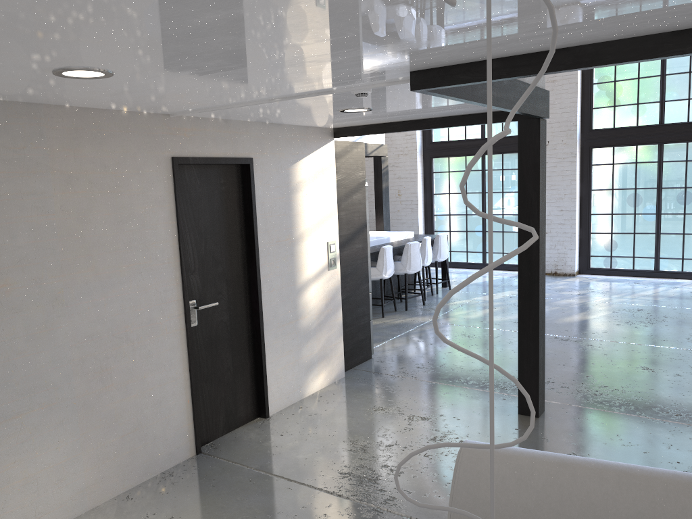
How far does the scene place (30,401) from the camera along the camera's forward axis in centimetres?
314

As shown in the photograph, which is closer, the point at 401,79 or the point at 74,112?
the point at 401,79

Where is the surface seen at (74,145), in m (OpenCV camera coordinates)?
(-1.49, -0.67, 3.28)

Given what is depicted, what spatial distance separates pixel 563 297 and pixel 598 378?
368 centimetres

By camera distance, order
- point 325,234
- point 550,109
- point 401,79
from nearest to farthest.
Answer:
point 401,79
point 325,234
point 550,109

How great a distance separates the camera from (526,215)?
4328mm

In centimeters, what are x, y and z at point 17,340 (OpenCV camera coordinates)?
(-168, 37, 307)

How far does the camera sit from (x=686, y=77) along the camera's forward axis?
30.9 feet

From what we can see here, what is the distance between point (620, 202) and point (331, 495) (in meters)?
8.58

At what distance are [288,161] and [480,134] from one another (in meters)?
7.44

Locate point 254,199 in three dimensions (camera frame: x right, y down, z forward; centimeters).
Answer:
(-68, -52, 447)

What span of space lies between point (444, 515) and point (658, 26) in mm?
2537

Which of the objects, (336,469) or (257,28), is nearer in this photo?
(257,28)

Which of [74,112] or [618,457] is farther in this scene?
[618,457]

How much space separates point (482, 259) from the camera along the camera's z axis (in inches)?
461

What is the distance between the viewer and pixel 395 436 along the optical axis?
427cm

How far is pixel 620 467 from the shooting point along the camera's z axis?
211 centimetres

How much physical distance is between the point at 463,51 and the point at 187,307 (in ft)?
8.29

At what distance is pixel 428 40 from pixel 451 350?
15.3ft

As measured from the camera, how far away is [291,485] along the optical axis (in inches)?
144

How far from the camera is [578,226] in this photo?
10521mm

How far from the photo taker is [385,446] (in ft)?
13.5

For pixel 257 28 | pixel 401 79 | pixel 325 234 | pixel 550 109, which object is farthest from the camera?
pixel 550 109
